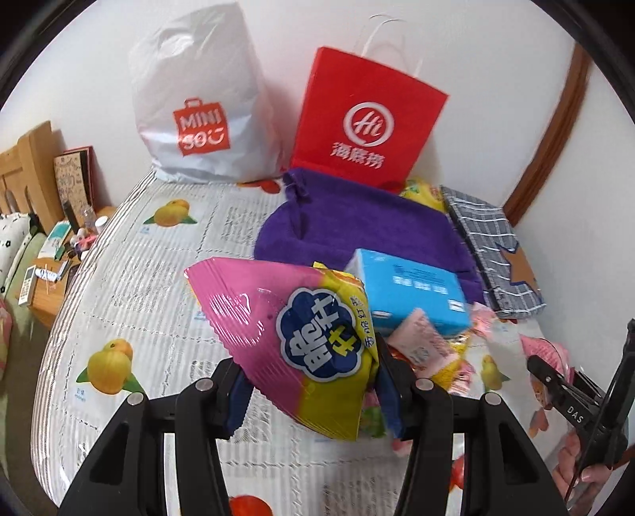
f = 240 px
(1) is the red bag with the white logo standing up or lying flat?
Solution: It's standing upright at the back of the table.
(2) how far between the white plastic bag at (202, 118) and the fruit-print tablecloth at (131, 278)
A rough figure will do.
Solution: Around 251 mm.
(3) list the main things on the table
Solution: A white plastic bag, a red paper bag, a purple cloth, a blue box, a pink and yellow snack bag, some smaller packets and a dark checked item with a brown star.
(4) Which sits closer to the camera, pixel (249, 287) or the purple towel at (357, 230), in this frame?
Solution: Pixel (249, 287).
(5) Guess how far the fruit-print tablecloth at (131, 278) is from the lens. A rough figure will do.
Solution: Around 237 mm.
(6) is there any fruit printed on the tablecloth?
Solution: Yes, there are yellow and red fruits printed on it.
